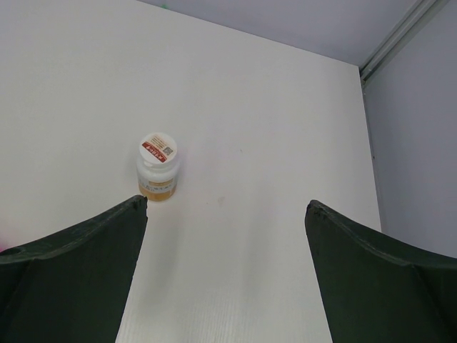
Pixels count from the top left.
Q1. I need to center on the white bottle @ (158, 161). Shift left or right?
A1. left

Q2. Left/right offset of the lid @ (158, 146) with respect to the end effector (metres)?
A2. left: 0.072

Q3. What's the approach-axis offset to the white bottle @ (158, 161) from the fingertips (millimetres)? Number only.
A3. 107

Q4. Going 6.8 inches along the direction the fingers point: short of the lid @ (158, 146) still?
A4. No

